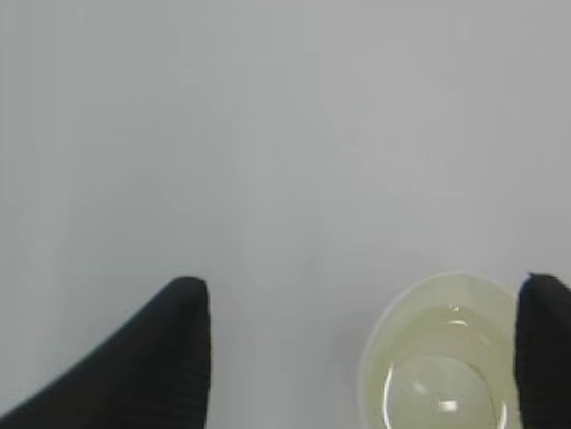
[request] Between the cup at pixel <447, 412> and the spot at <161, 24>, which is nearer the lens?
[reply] the cup at pixel <447, 412>
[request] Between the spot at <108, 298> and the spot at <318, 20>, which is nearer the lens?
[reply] the spot at <108, 298>
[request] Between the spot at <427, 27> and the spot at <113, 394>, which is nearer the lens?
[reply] the spot at <113, 394>
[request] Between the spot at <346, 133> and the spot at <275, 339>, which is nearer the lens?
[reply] the spot at <275, 339>
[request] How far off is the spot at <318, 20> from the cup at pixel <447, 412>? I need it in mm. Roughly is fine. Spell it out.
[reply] two hundred forty-nine millimetres
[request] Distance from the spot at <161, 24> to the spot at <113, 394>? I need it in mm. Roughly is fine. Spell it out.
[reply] three hundred ninety millimetres
